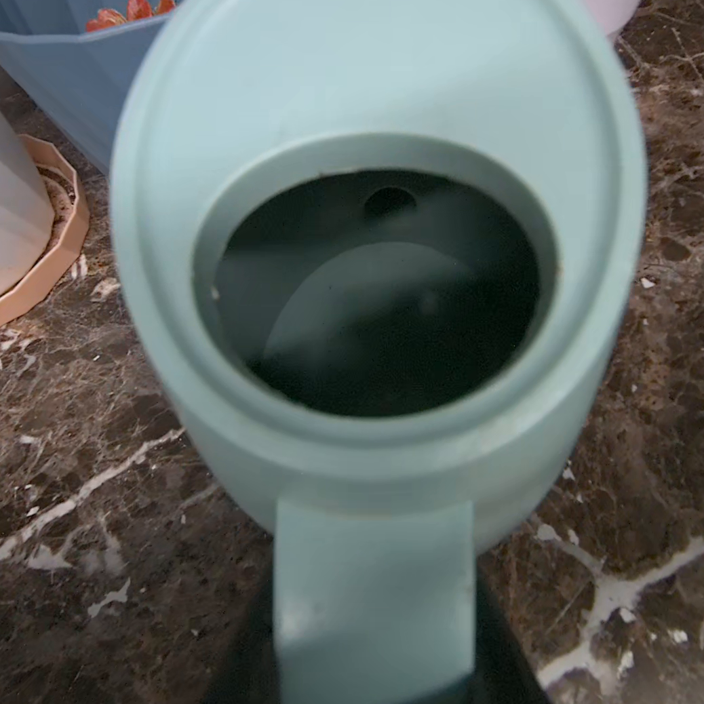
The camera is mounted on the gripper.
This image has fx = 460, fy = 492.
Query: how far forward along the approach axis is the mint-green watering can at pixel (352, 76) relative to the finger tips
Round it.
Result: about 2cm
